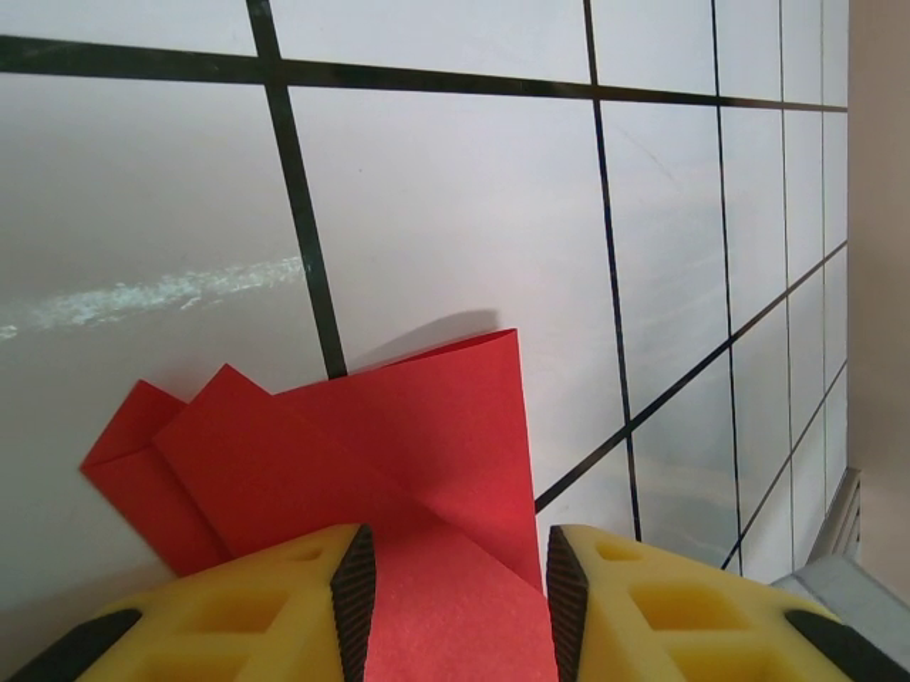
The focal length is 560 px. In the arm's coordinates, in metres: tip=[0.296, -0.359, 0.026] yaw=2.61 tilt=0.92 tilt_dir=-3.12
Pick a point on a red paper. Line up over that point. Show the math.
Red paper: pixel (124, 468)
Going straight down, the gripper lands at: (418, 534)
Offset right in the picture ≈ -0.045 m
Offset up in the picture ≈ 0.019 m
Picture right, in the arm's axes = (cos(yaw), sin(yaw)) = (cos(2.61), sin(2.61)) = (-0.862, 0.507)
Picture up, in the arm's axes = (-sin(yaw), cos(yaw)) = (-0.507, -0.862)
Move = offset right · picture right + offset up · picture up = -0.045 · (-0.862, 0.507) + 0.019 · (-0.507, -0.862) = (0.029, -0.039) m
Target = tip + move = (0.296, -0.359) + (0.029, -0.039) = (0.325, -0.398) m
Distance to move = √(0.029² + (-0.039)²) = 0.049 m
Lined up before moving (within 0.02 m)? 0.049 ≥ 0.02, so no
